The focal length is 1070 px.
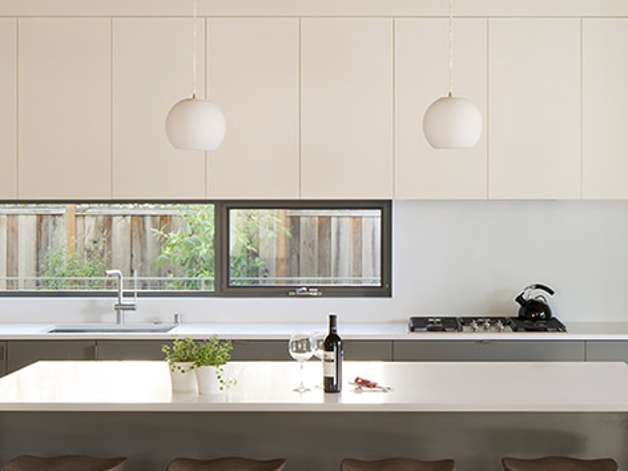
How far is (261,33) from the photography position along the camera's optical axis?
18.8 feet

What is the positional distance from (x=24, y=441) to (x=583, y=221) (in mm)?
3405

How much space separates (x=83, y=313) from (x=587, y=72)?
3.12 metres

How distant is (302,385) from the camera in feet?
12.3

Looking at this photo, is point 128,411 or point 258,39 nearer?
point 128,411

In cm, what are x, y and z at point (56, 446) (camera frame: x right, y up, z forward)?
(-93, -77, 397)

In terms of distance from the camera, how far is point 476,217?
6.06 m

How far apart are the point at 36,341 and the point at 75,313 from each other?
2.21 ft

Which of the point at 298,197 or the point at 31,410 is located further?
the point at 298,197

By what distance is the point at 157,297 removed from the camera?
621cm

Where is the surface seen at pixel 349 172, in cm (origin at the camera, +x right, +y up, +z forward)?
(19, 34, 573)

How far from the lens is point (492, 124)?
18.5ft

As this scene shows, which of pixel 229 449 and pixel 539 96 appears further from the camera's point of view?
pixel 539 96

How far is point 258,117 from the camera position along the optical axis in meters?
5.74

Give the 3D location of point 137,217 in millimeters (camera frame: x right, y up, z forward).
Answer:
(-1007, 100, 6278)

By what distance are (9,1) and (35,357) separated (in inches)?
73.6

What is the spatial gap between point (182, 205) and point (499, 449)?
2.99m

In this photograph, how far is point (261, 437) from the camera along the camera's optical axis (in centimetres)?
388

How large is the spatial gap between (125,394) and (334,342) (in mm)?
725

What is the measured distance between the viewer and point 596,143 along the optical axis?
18.4ft

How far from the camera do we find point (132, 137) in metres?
5.78
